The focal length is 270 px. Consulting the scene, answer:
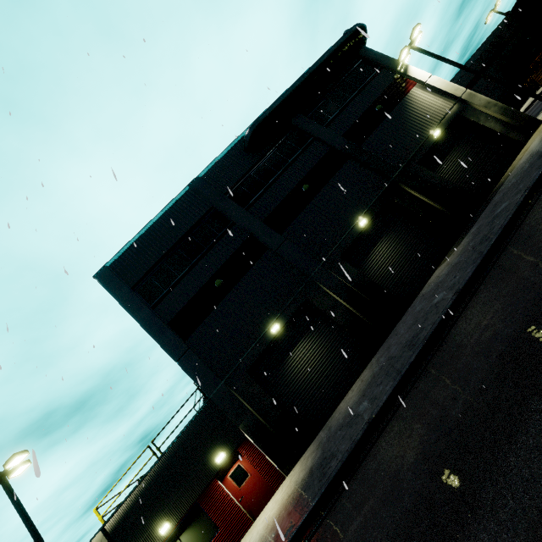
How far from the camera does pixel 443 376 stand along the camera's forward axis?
6.59 m

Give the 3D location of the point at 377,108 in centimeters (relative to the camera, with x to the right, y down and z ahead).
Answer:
(721, -1101, 1839)

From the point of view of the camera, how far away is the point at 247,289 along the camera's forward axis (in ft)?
50.0

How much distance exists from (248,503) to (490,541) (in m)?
12.1

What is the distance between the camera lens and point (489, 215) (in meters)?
12.4

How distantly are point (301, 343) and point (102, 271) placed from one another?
1241 cm

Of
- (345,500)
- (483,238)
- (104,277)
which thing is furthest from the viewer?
(104,277)

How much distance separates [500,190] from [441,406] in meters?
13.6

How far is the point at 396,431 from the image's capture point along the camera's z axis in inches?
265

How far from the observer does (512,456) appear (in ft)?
11.7

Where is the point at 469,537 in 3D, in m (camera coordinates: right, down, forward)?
(2.43, 3.26, 3.32)

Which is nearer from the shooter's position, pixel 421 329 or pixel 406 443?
pixel 406 443

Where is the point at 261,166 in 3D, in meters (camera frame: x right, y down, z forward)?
(-0.65, -6.97, 18.06)

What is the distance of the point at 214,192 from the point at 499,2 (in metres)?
41.9

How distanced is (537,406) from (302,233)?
515 inches

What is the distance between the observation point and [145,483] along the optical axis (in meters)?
12.6

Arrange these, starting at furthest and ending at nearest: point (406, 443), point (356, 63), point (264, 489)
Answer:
point (356, 63)
point (264, 489)
point (406, 443)

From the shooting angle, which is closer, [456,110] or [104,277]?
[104,277]

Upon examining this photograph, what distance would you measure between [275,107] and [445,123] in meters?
11.1

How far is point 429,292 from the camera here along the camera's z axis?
12.2m

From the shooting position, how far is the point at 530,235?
7746 millimetres

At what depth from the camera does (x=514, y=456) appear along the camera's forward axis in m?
3.53
